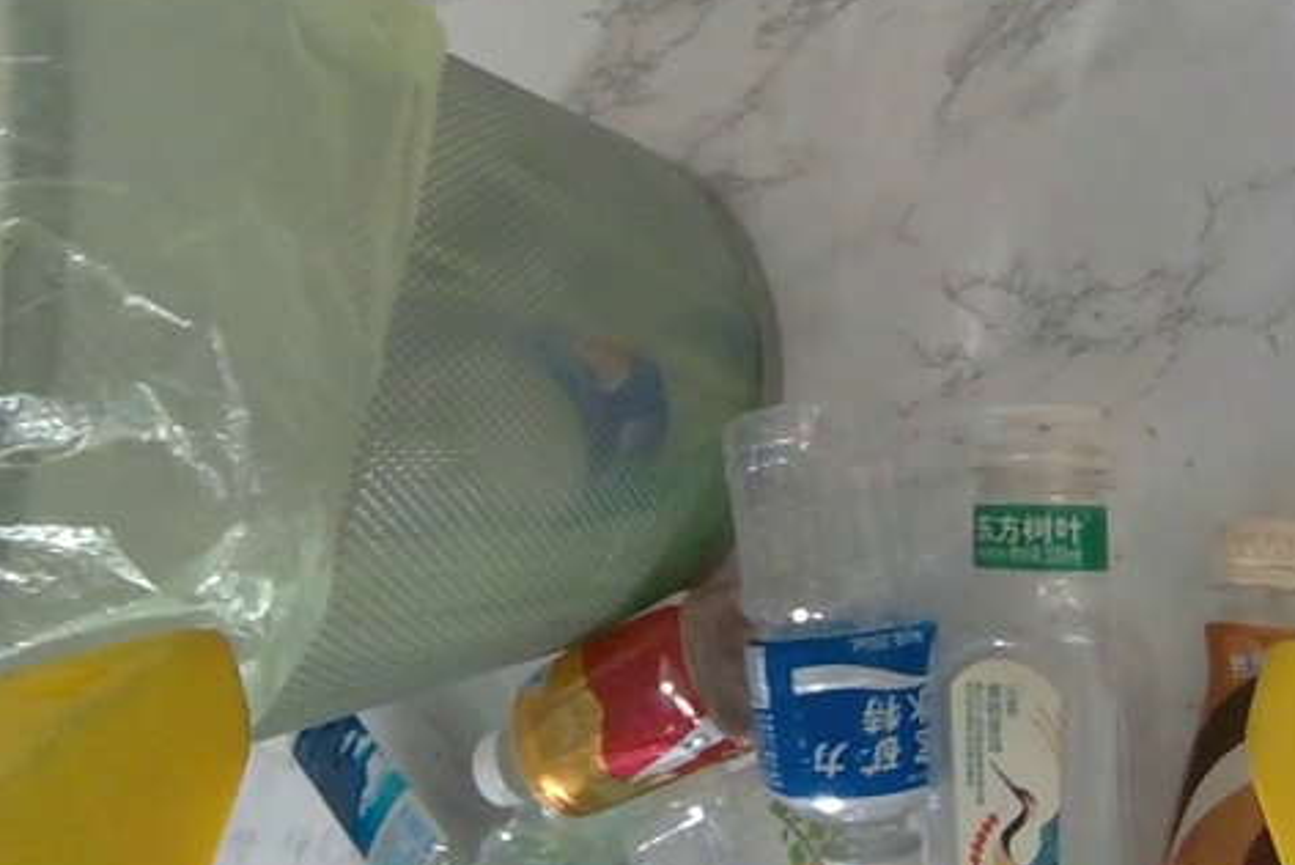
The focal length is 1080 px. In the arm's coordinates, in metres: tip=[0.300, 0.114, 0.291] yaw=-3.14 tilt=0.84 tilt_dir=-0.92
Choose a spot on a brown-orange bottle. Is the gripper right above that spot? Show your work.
Brown-orange bottle: pixel (1277, 569)
Where the gripper would land: (1267, 567)
Error right in the picture ≈ 0.002 m
Error up in the picture ≈ 0.000 m
Picture right, in the arm's axes = (cos(yaw), sin(yaw)) = (cos(-3.14), sin(-3.14)) = (-1.000, -0.002)
Picture up, in the arm's axes = (-sin(yaw), cos(yaw)) = (0.002, -1.000)
Move = error right × picture right + error up × picture up = 0.002 × (-1.000, -0.002) + 0.000 × (0.002, -1.000) = (-0.002, 0.000) m
Goal = tip + move = (0.300, 0.114) + (-0.002, 0.000) = (0.298, 0.114) m
Length of the move = √((-0.002)² + 0.000²) = 0.002 m
Lined up (within 0.02 m)? 0.002 < 0.02, so yes
